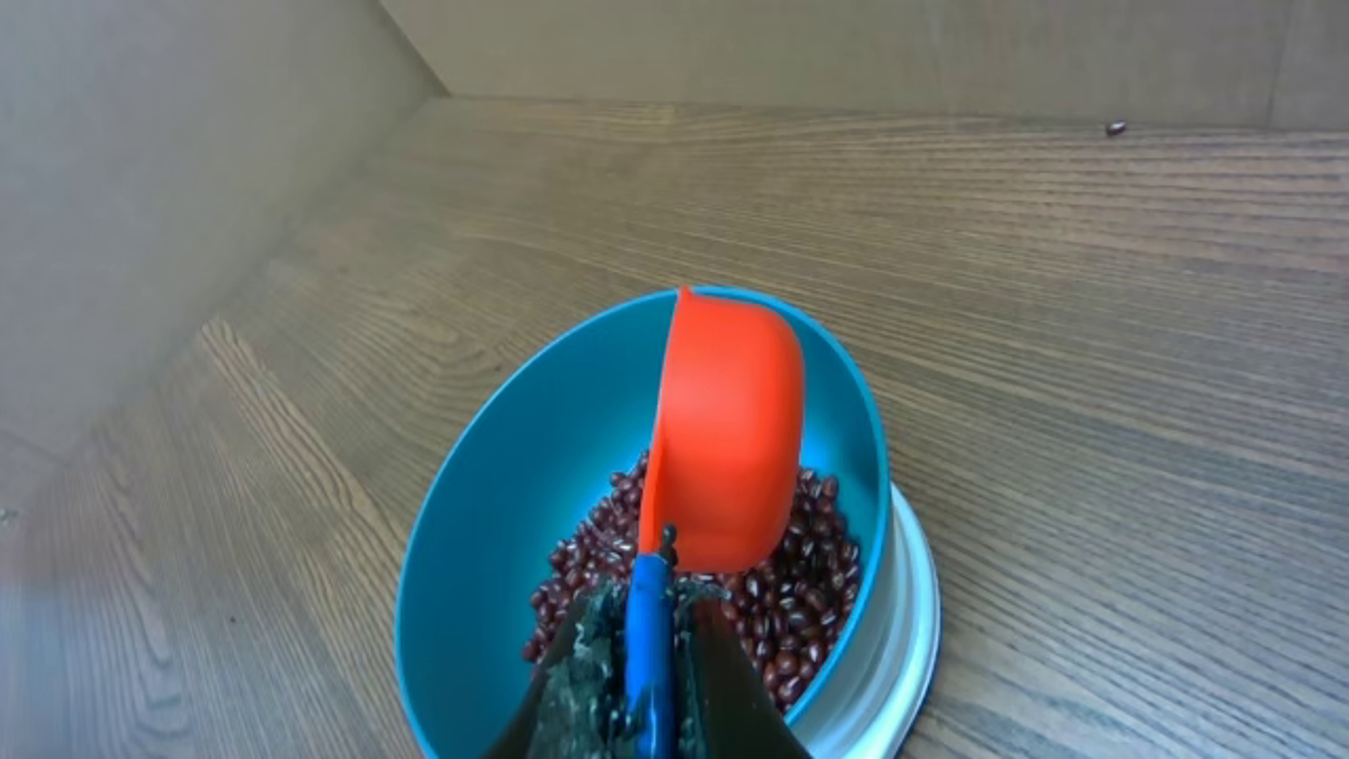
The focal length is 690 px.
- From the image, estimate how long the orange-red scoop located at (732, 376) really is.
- 5.9 centimetres.
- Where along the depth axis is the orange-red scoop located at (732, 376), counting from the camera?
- 14.0 centimetres.
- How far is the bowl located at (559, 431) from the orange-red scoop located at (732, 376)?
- 15.3 centimetres.
